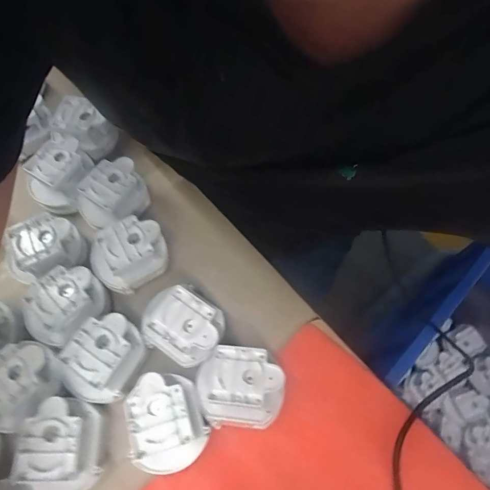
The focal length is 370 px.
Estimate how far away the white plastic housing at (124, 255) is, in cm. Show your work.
Opposite edges: (89, 255), (168, 255)
True span ≈ 7.6 cm
Apparent span = 168 - 89 = 79 px
Distance from the camera = focal length · true span / apparent span = 370 · 7.6 / 79 = 35.6 cm
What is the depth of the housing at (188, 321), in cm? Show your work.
Opposite edges: (150, 302), (216, 346)
True span ≈ 6.9 cm
Apparent span = √((216 - 150)² + (346 - 302)²) = 79 px
Distance from the camera = focal length · true span / apparent span = 370 · 6.9 / 79 = 32.3 cm
